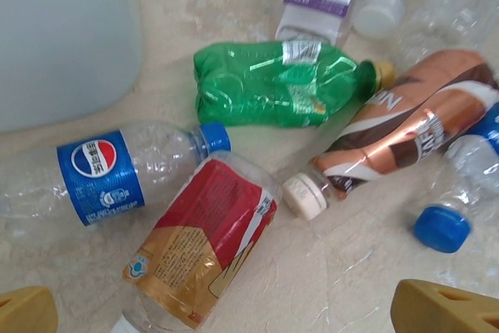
If this image had been mistakenly mirrored left-to-right, on which side of the crushed green bottle at x=282, y=81 would the Pepsi bottle at x=100, y=181 appear, right or left?
Options: right | left
right
Suppose the brown-labelled bottle at x=395, y=137 is dragged straight away from the Pepsi bottle at x=100, y=181. Which way does it move in the camera's view, left or right?
Options: left | right
right
If your gaze crosses the photo side to side and lands on the brown-labelled bottle at x=395, y=137 later than the red-labelled bottle at x=200, y=246, which edge is it heading toward, right or left?
Options: right | left
right
If this photo were flipped top to bottom, would the red-labelled bottle at x=200, y=246 appear to the right or left of the crushed green bottle at x=282, y=81?
Options: left | right
left
